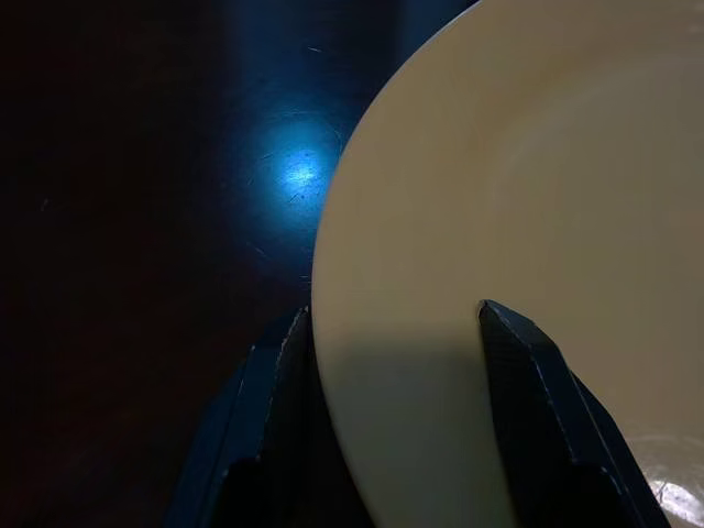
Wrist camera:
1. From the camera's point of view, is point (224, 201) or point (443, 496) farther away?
point (224, 201)
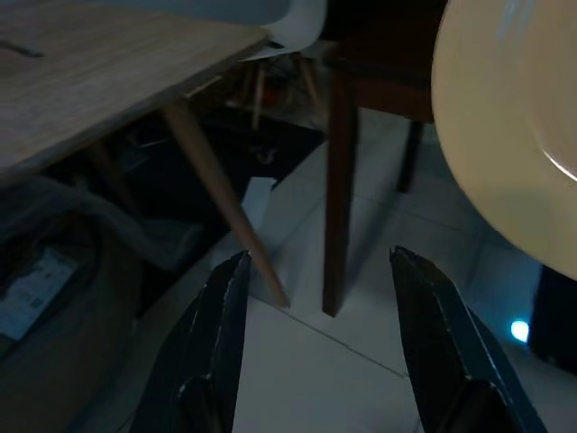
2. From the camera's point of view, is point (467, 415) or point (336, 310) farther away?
point (336, 310)
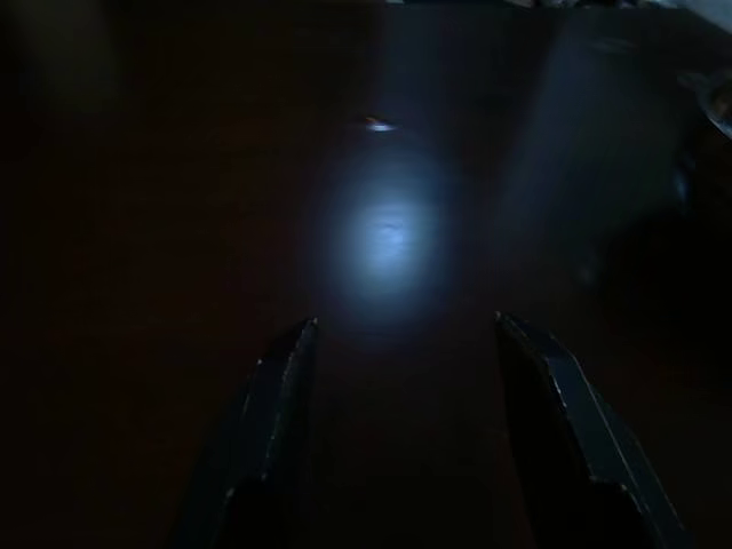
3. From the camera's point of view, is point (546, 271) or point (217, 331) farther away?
point (546, 271)
